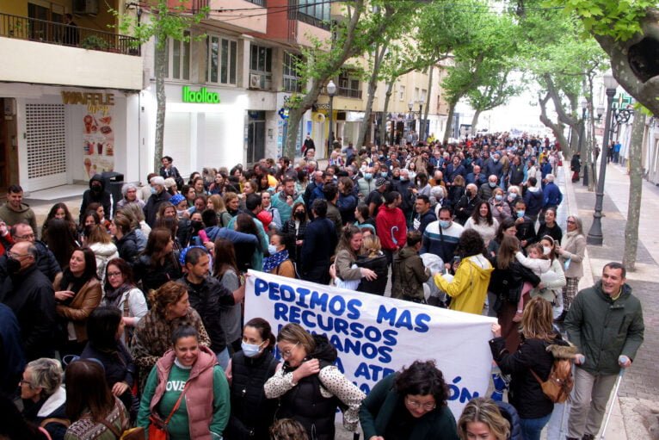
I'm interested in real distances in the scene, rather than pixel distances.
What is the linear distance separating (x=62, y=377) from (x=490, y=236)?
659 centimetres

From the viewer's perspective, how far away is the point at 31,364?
393 cm

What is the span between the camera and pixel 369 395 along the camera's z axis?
396 centimetres

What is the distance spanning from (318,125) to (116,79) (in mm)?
21684

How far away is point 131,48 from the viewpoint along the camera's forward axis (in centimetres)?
2019

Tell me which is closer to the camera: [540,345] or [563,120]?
[540,345]

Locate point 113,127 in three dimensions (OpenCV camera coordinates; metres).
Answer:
(-7.16, -3.09, 21.39)

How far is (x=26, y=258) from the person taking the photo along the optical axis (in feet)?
17.6

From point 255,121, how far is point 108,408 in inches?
1124

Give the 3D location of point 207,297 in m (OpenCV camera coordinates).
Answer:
(-1.02, 0.65, 5.39)

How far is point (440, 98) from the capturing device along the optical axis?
74938 millimetres

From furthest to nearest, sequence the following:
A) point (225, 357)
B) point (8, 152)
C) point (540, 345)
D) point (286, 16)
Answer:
point (286, 16) → point (8, 152) → point (225, 357) → point (540, 345)

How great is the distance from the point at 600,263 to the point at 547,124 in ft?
89.6

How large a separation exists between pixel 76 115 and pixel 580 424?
64.6ft

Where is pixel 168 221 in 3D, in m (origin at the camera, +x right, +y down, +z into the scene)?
(-1.87, 0.02, 7.45)

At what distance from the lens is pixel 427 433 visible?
3699 mm

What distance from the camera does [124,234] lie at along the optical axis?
7.38m

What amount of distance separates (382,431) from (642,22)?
5.51m

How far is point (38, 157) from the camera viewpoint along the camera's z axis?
1953 cm

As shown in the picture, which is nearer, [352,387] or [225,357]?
[352,387]

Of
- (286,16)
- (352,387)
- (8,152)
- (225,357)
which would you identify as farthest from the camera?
(286,16)

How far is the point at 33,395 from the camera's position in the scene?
153 inches
